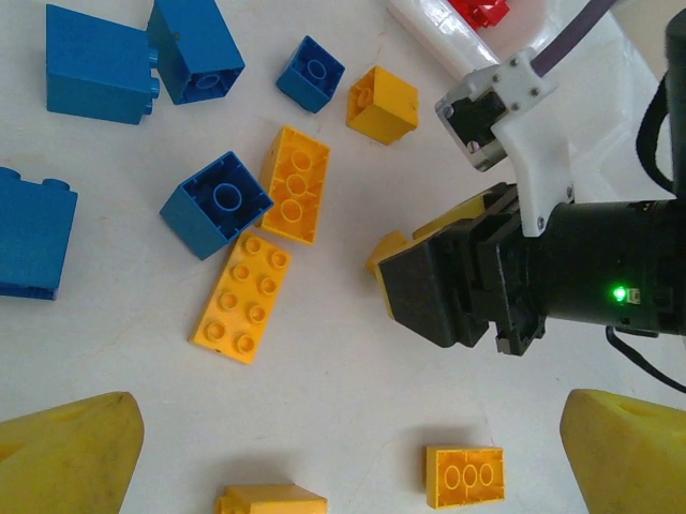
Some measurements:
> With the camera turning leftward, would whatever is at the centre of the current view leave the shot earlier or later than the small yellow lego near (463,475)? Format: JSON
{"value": "later"}
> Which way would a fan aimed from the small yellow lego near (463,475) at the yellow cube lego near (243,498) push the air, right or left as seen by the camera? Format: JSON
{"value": "left"}
